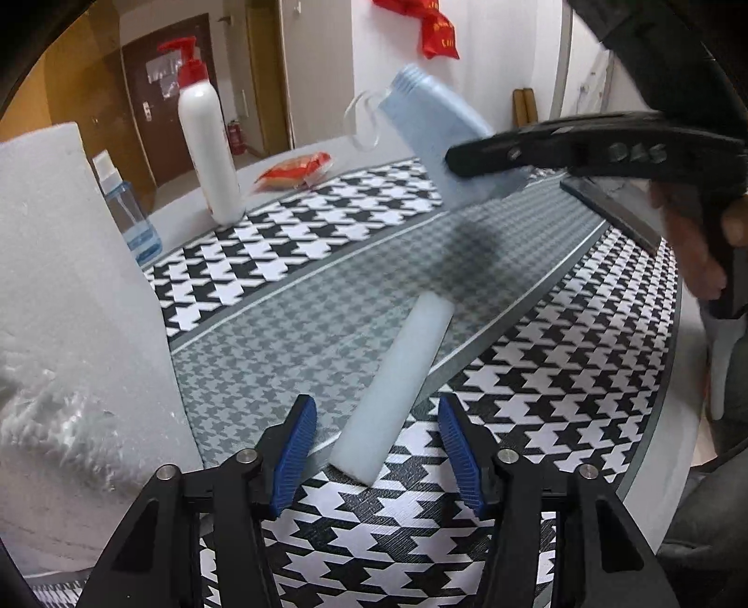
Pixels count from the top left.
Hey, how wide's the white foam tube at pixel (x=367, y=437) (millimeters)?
Roughly 23 millimeters.
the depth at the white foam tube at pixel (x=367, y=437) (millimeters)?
Roughly 118 millimeters.
